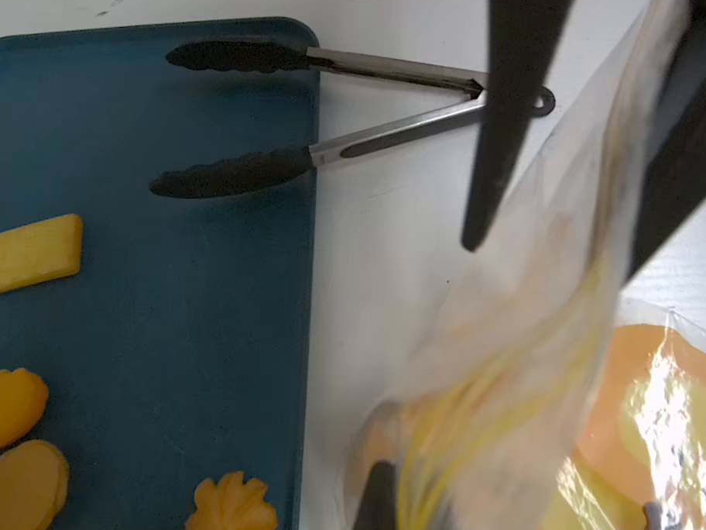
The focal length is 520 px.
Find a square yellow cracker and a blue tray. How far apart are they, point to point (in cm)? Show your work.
Square yellow cracker: pixel (29, 255), depth: about 30.1 cm
Blue tray: pixel (163, 342), depth: about 28.4 cm
Difference in the image plane: about 9.6 cm
Depth difference = 30.1 - 28.4 = 1.7 cm
Total distance = sqrt(difference in the image plane^2 + depth difference^2) = sqrt(9.6^2 + 1.7^2) = 9.7 cm
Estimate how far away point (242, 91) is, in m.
0.356
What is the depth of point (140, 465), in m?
0.258
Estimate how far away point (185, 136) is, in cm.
34.2
